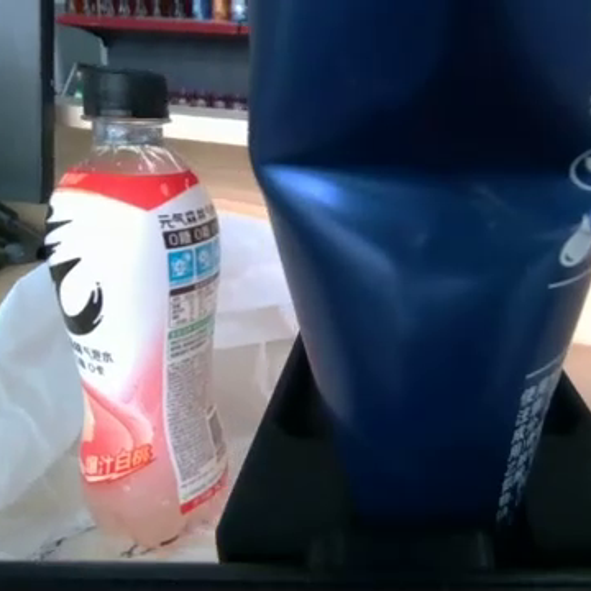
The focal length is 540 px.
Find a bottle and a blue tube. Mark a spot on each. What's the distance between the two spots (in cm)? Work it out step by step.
Bottle: pixel (137, 312), depth ≈ 21.0 cm
Blue tube: pixel (440, 247), depth ≈ 4.9 cm
Difference across the image ≈ 9.9 cm
Depth difference = 21.0 − 4.9 = 16.1 cm
Distance = √(difference across the image² + depth difference²) = √(9.9² + 16.1²) = 18.9 cm
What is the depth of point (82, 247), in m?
0.203
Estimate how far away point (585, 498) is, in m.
0.071
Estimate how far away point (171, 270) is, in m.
0.210
